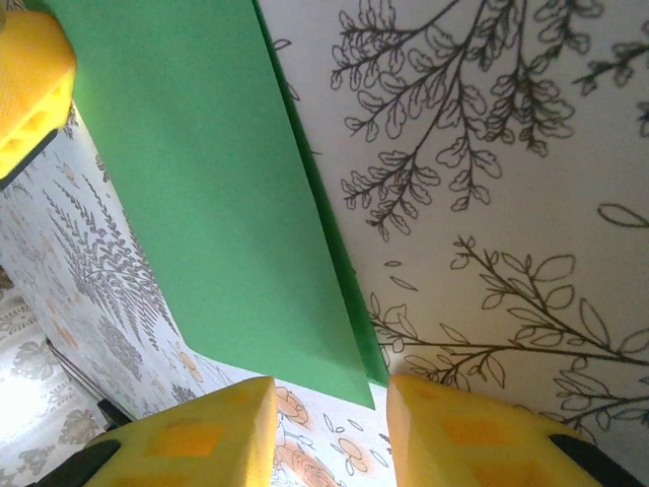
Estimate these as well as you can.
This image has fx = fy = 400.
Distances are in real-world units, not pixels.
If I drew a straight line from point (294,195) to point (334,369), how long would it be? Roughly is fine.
5 centimeters
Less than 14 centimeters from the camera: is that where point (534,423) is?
yes
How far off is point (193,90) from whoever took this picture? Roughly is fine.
9 centimeters
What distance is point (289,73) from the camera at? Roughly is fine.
7 centimeters
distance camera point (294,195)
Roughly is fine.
8 centimeters
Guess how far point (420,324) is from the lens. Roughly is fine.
8 centimeters
